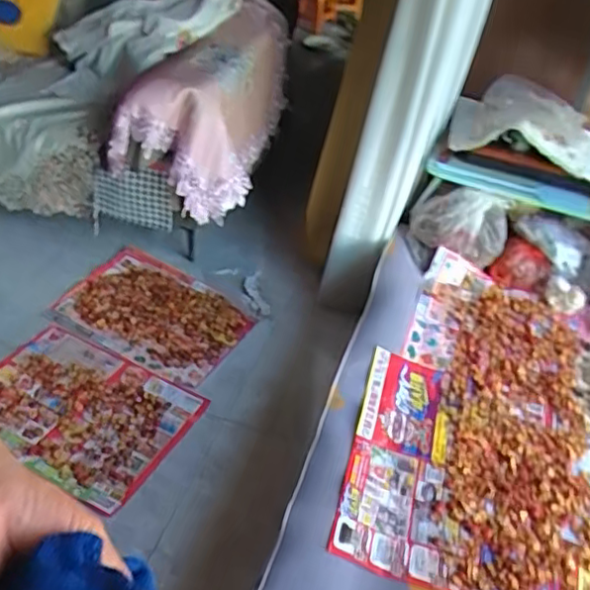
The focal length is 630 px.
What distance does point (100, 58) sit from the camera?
2469mm

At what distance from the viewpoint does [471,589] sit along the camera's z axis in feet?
3.70

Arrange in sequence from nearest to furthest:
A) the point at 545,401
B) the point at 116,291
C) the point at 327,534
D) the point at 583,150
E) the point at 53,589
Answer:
the point at 53,589, the point at 327,534, the point at 545,401, the point at 583,150, the point at 116,291

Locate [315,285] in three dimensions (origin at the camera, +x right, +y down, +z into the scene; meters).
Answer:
(0.080, -0.037, 2.455)

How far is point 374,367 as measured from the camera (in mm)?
1553

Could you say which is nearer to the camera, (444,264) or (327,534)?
(327,534)

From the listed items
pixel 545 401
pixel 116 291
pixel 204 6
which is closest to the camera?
pixel 545 401

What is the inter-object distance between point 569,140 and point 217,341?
1239 millimetres

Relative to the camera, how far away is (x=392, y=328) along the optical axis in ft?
5.42

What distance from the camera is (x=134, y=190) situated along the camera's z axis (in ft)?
7.04

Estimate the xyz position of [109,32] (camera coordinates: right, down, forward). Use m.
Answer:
(-0.742, -1.050, 2.502)

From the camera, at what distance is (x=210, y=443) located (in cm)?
165.3

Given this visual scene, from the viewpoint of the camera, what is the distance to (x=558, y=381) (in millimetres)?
1530

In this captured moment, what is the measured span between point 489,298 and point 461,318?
12.0cm

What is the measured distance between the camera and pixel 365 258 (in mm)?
2082

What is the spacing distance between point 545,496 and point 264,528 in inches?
24.37

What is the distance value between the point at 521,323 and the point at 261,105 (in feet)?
4.55

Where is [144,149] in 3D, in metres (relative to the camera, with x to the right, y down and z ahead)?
(-0.493, -0.473, 2.043)

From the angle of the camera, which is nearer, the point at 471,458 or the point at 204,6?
the point at 471,458

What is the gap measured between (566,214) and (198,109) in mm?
1152

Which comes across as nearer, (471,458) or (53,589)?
(53,589)

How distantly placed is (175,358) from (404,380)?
0.76m

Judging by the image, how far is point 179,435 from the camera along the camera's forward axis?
1.70 meters
